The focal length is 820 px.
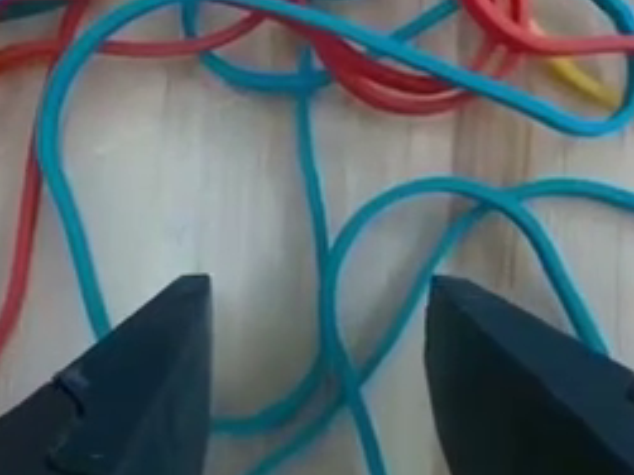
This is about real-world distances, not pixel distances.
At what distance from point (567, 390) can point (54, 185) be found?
7.5cm

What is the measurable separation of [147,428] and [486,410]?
38mm

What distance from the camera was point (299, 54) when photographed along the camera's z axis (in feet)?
0.411

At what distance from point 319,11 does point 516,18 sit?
1.18 inches

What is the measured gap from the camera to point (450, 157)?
0.413 ft

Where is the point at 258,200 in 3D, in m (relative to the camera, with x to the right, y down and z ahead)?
(-0.009, -0.006, 0.122)

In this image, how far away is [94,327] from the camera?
115mm

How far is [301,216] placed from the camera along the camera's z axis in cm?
12.2

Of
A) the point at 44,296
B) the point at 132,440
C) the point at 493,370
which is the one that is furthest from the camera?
the point at 44,296

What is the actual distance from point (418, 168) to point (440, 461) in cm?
4.2

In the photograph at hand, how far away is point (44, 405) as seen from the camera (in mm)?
70

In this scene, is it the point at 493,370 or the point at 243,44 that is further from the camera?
the point at 243,44

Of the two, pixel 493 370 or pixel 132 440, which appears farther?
pixel 493 370

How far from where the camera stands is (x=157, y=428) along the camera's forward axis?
0.231 feet

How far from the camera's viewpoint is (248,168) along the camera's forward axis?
0.403 ft

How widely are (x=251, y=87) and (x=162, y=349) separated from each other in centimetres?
5.4

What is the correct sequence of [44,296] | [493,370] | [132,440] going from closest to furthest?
[132,440], [493,370], [44,296]

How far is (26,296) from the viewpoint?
11.7 cm

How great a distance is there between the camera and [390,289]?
12.2 centimetres

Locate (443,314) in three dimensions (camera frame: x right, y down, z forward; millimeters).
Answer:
(15, 9, 102)

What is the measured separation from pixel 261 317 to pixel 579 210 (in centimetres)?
5.0

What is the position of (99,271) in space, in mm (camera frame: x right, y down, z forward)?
(-32, 5, 118)

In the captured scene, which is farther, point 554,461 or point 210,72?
point 210,72
